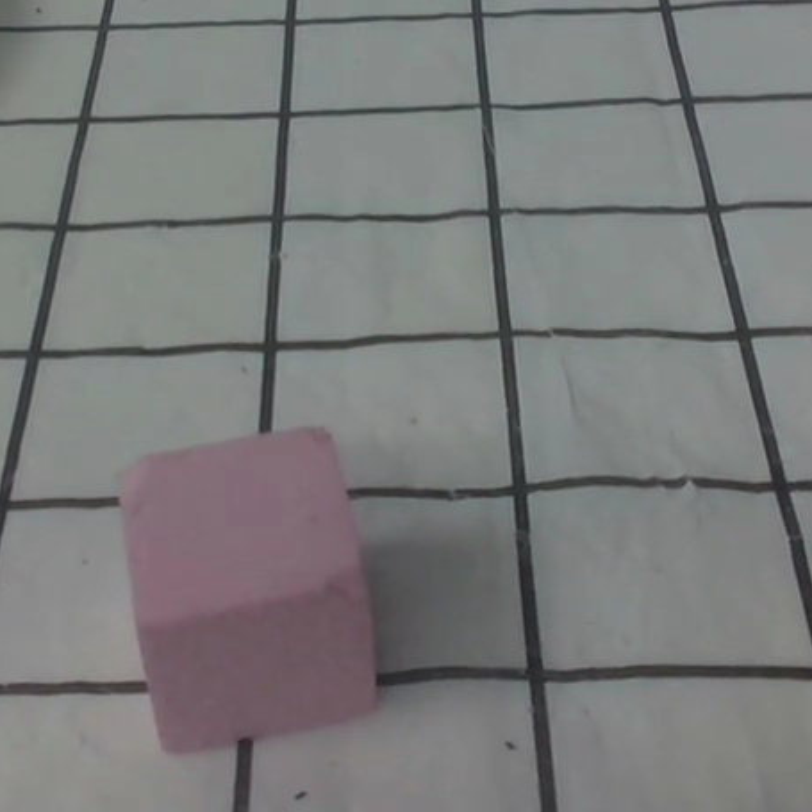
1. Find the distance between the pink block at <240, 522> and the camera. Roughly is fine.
25 cm
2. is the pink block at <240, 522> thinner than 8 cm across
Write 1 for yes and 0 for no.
1
